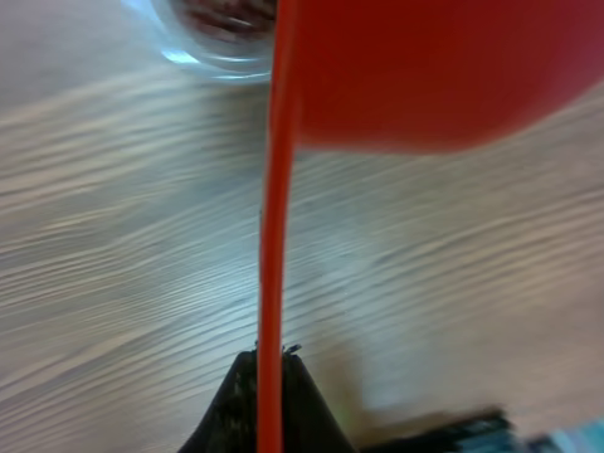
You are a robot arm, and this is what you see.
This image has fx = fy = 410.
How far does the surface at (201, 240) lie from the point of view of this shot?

Approx. 266 millimetres

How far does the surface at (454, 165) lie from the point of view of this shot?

Approx. 267 millimetres

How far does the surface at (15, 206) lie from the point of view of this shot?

Approx. 237 millimetres

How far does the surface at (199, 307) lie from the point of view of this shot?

Approx. 289 millimetres

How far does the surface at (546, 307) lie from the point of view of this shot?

Approx. 335 millimetres

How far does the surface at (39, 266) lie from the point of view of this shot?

Approx. 256 millimetres

